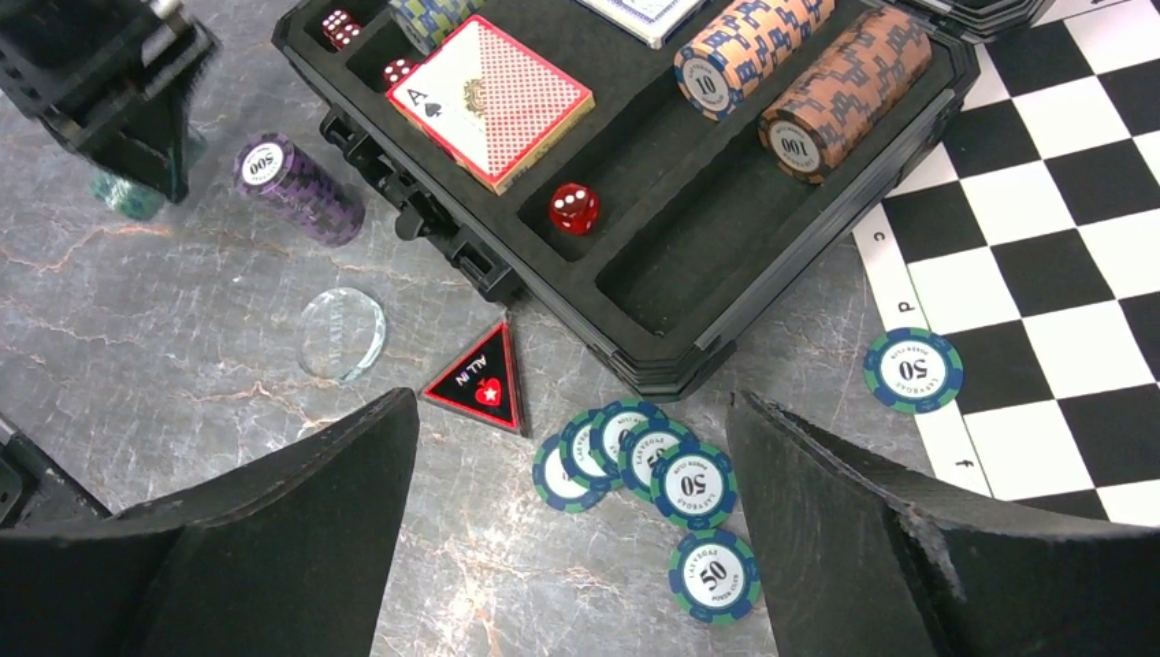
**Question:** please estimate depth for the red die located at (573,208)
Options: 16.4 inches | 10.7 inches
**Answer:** 10.7 inches

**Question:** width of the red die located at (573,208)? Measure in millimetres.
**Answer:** 23 millimetres

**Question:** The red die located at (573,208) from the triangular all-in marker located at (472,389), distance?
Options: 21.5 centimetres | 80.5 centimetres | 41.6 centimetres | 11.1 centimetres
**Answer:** 11.1 centimetres

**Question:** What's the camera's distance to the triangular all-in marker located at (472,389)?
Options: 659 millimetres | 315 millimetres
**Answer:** 315 millimetres

